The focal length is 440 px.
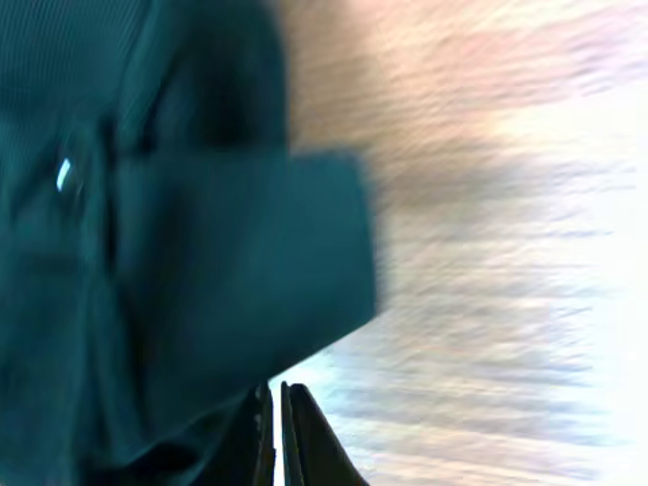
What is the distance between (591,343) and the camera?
0.430 ft

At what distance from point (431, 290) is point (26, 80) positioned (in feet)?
0.477

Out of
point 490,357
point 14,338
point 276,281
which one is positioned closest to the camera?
point 276,281

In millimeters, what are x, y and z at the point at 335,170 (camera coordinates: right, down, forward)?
(2, -15, 92)

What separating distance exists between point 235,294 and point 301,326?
0.016m

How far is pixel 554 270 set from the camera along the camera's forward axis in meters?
0.128

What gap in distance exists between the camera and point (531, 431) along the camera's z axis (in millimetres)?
142

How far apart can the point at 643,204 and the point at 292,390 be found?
102mm

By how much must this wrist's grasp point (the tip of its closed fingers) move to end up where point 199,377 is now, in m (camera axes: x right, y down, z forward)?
(-0.020, -0.004, 0.002)

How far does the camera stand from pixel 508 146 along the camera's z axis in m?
0.122

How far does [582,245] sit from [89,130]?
0.147 metres

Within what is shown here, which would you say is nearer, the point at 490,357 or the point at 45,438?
the point at 45,438

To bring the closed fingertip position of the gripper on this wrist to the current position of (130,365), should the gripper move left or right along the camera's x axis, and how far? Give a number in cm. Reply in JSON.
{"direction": "left", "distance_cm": 3.6}

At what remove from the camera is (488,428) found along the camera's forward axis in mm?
146

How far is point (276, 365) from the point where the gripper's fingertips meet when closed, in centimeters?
0.8

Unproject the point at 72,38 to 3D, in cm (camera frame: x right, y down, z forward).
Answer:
(-7.8, -6.4, 12.9)

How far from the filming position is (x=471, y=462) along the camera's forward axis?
0.150 meters

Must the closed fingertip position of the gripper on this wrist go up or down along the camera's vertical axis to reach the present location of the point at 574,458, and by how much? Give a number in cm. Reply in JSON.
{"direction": "down", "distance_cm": 3.2}

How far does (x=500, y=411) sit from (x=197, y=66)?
140 mm

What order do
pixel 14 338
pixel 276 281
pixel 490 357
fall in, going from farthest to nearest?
1. pixel 490 357
2. pixel 14 338
3. pixel 276 281

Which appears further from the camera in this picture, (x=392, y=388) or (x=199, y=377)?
(x=392, y=388)

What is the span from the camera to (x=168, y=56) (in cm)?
12.4

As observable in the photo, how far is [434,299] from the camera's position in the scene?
0.138 metres

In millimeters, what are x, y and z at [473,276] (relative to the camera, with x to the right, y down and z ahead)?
(44, 10, 133)

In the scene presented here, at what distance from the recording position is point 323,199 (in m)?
0.090

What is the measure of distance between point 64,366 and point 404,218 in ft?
0.335

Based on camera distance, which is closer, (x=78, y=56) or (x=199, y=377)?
(x=199, y=377)
